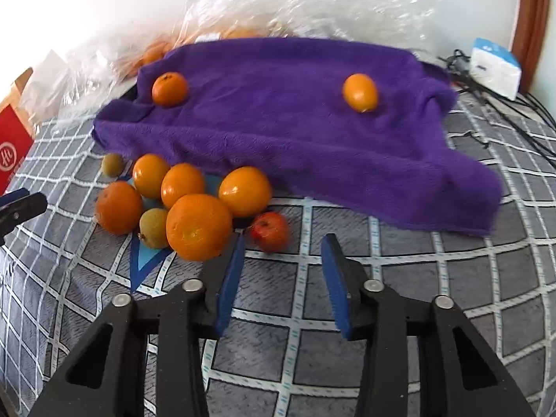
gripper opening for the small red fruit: 0.021 m
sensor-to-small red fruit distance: 0.130 m
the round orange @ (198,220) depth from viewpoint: 0.122 m
